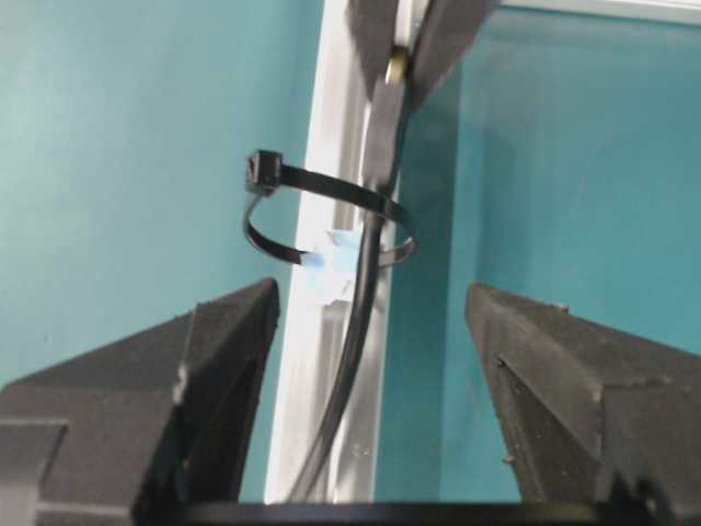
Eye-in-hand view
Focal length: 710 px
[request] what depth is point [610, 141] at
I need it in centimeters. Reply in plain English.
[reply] Roughly 25.3 centimetres from the viewpoint.
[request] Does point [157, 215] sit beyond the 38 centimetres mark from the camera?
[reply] No.
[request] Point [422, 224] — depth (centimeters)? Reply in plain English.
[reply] It's about 24.1 centimetres away.
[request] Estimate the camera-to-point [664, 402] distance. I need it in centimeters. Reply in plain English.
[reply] Somewhere near 7.8 centimetres.
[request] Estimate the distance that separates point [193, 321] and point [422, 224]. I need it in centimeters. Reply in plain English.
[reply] About 14.6 centimetres.
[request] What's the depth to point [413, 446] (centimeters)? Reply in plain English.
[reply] Somewhere near 21.7 centimetres.
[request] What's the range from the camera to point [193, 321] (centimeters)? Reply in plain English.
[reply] 10.6 centimetres from the camera.
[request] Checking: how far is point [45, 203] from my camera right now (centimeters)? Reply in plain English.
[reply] About 24.1 centimetres from the camera.
